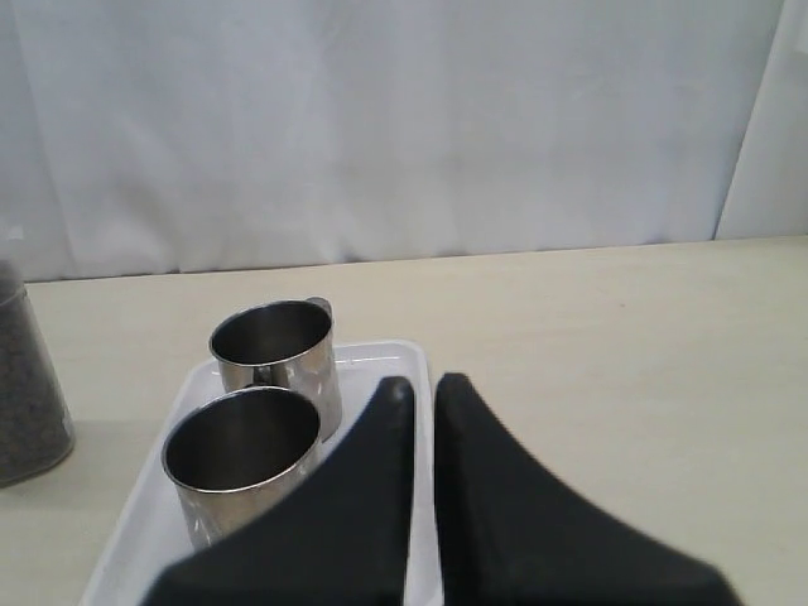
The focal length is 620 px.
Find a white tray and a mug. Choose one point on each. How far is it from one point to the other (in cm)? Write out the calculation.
White tray: pixel (149, 539), depth ~ 37.7 cm
Mug: pixel (243, 451), depth ~ 38.2 cm
Difference in the image plane ~ 7.5 cm
Depth difference = 38.2 - 37.7 = 0.5 cm
Distance = sqrt(difference in the image plane**2 + depth difference**2) = sqrt(7.5**2 + 0.5**2) = 7.5 cm
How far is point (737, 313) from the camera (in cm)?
56.9
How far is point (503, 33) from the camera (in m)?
0.594
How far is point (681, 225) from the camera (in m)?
0.701
